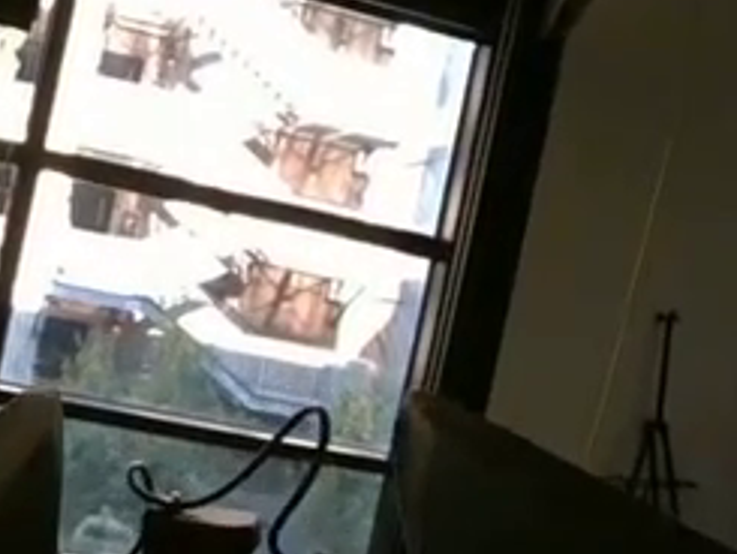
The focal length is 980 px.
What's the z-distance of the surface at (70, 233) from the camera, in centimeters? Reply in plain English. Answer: In this image, the depth of the surface at (70, 233) is roughly 340.6 centimeters.
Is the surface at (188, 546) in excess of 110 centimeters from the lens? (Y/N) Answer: N
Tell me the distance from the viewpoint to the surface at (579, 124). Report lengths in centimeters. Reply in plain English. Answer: The surface at (579, 124) lies at roughly 366.4 centimeters from the camera.
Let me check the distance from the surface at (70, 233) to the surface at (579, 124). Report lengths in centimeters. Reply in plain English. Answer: The distance of the surface at (70, 233) from the surface at (579, 124) is about 184.7 centimeters.
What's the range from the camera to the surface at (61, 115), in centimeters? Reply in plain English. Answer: Relative to the camera, the surface at (61, 115) sits at a depth of 335.4 centimeters.
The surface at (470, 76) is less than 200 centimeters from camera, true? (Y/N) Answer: N
